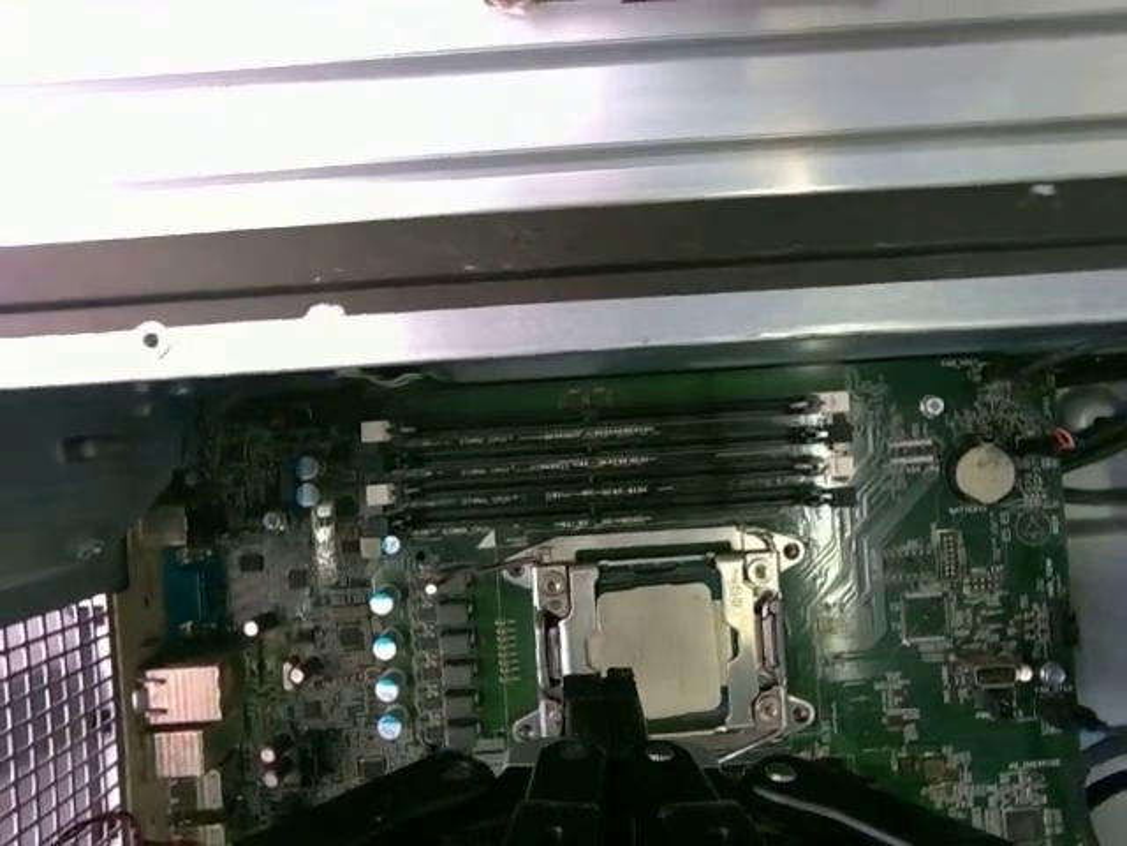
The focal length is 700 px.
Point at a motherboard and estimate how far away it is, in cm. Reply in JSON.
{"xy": [816, 554], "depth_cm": 23.8}
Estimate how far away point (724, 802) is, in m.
0.10
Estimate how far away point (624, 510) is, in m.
0.23
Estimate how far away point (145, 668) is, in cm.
21.0
